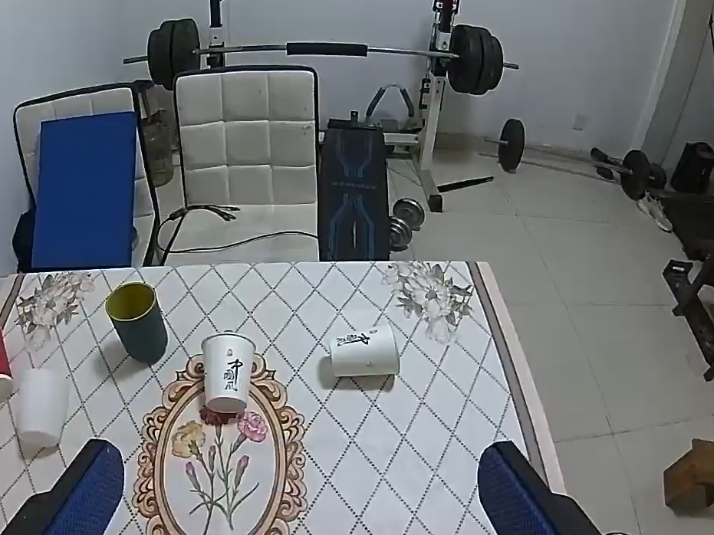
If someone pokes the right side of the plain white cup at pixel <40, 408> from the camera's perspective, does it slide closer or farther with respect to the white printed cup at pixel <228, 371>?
farther
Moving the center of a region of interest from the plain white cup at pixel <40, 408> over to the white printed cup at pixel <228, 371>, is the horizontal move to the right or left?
right
